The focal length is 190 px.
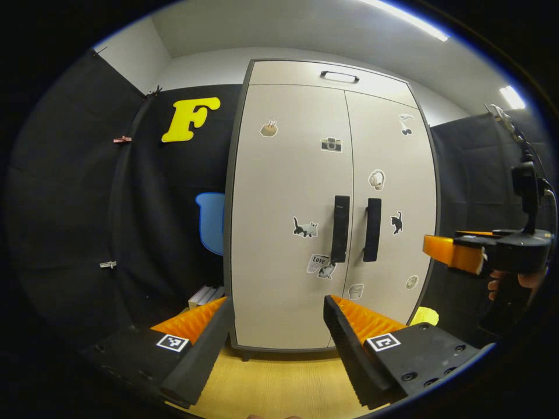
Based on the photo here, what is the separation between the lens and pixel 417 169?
0.377 m

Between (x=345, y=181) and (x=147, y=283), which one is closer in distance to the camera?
(x=345, y=181)

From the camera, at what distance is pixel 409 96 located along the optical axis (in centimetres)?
38.6

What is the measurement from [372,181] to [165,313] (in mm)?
1168

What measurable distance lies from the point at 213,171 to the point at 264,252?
554mm

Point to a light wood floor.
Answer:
(279,384)

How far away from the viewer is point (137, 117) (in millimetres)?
672

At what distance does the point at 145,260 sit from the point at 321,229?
84.9cm

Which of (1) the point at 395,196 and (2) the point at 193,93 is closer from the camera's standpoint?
(1) the point at 395,196

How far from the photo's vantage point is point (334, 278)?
375 mm

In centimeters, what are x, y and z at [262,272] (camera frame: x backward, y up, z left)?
(-37.7, -15.2, 3.5)

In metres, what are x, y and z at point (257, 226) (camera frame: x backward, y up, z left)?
(-0.379, -0.039, 0.045)

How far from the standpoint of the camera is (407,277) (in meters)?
0.369

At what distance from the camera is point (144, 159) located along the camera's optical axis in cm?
70.1

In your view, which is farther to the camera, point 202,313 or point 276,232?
point 276,232

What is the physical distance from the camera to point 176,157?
2.472 ft

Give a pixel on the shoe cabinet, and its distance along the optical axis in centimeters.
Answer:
(291, 175), 38.1 centimeters

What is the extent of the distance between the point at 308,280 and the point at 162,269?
0.745m

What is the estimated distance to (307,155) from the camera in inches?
15.06
